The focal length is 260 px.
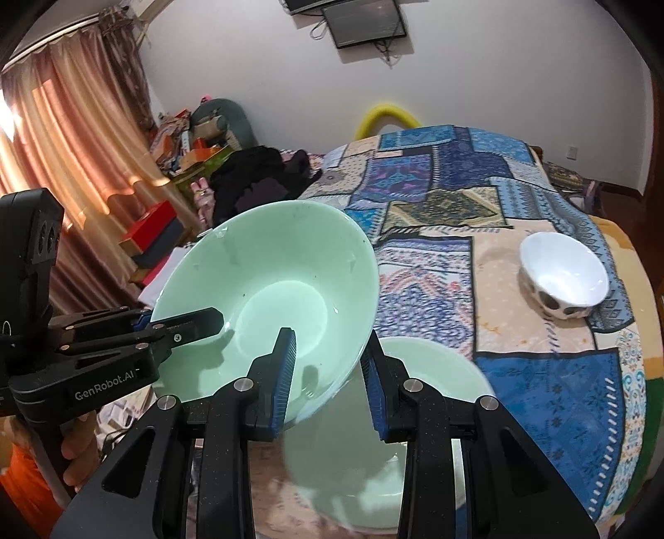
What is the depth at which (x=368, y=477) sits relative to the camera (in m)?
0.17

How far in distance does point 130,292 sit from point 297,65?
1740 mm

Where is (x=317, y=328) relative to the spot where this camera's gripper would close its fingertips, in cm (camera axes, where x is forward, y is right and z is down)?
(1.4, -0.5, -0.6)

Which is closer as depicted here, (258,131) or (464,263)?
(464,263)

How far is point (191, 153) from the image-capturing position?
4.106 feet

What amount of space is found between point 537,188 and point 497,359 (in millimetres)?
437

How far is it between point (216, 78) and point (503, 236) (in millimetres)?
1876

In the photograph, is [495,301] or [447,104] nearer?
[495,301]

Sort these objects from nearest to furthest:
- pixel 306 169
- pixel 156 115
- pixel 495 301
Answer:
pixel 495 301 → pixel 306 169 → pixel 156 115

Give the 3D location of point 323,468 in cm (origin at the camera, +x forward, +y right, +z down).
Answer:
(17.7, -0.2, 16.8)

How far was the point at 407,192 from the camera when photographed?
53.7 cm

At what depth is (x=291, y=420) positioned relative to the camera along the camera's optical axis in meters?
0.08

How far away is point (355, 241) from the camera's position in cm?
12.4

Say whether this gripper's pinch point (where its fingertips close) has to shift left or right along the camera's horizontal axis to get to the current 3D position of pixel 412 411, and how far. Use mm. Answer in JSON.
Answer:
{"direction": "right", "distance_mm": 25}

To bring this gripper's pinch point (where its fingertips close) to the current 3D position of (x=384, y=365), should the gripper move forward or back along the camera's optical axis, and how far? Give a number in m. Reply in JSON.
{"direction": "back", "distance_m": 0.045}

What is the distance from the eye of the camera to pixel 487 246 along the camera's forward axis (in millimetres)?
313

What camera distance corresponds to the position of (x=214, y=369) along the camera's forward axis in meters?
0.14

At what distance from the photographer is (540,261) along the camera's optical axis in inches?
10.17

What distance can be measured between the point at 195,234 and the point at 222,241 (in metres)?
1.06

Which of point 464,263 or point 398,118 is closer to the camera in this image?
point 464,263

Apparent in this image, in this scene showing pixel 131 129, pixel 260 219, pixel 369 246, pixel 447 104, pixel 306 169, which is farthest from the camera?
pixel 131 129

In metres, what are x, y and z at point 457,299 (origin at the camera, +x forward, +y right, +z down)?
(0.282, 0.160, 0.029)

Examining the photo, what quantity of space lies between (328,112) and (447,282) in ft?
4.66

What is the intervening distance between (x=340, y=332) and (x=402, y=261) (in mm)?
255

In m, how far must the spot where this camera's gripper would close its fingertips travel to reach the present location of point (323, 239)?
0.06

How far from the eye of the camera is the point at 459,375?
0.20 meters

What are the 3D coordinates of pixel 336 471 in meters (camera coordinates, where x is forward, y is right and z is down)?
(0.173, 0.010, 0.169)
